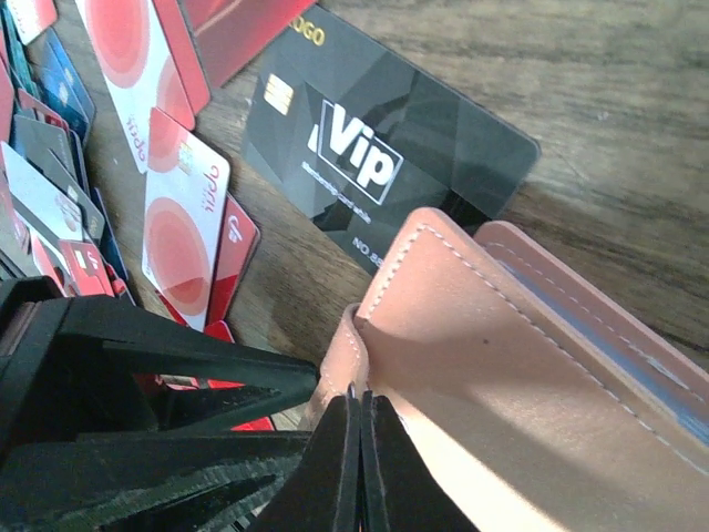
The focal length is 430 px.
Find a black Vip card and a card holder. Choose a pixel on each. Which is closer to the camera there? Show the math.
Black Vip card: at (366, 141), depth ≈ 11.5 cm
Card holder: at (545, 407), depth ≈ 7.8 cm
Comparison: 7.8 < 11.5
Answer: card holder
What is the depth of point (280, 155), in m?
0.137
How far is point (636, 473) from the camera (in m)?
0.070
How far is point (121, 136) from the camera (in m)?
0.202
